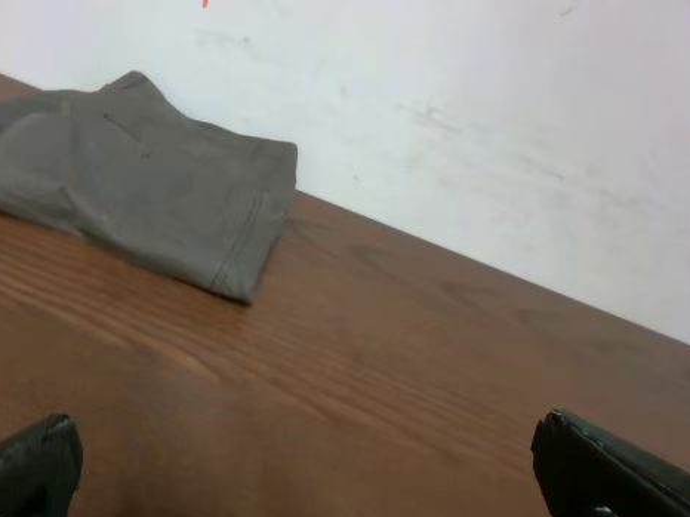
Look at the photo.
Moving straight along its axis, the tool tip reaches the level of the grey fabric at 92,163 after 34.1 centimetres.
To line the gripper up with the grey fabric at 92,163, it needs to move 18.7 centimetres left.
